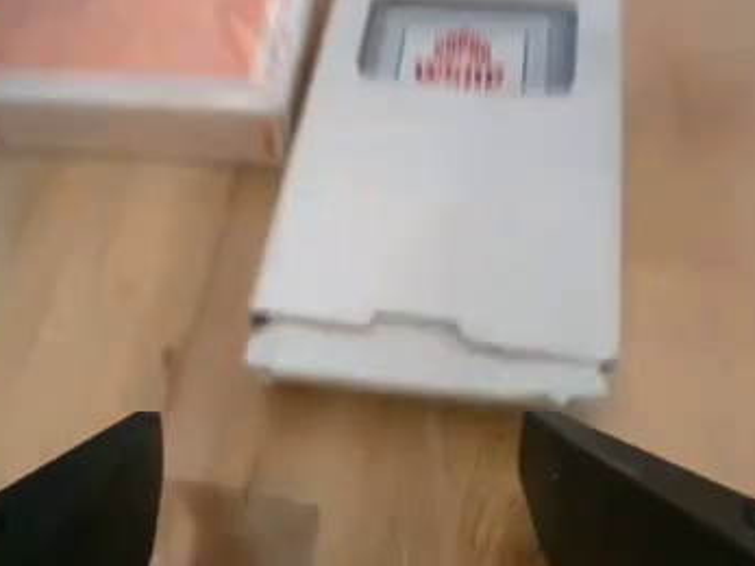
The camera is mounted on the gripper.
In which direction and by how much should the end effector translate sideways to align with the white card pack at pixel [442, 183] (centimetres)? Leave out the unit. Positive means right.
1.9
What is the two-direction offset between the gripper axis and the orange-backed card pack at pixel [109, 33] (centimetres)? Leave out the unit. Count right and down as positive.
-5.1, -6.2
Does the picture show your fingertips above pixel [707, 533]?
yes
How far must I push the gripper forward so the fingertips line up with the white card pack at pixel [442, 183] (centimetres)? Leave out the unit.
3.5
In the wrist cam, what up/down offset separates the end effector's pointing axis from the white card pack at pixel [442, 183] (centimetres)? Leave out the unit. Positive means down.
-3.5
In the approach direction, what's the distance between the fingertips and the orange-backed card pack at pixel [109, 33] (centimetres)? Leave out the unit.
7.6
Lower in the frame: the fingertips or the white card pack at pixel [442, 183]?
the fingertips
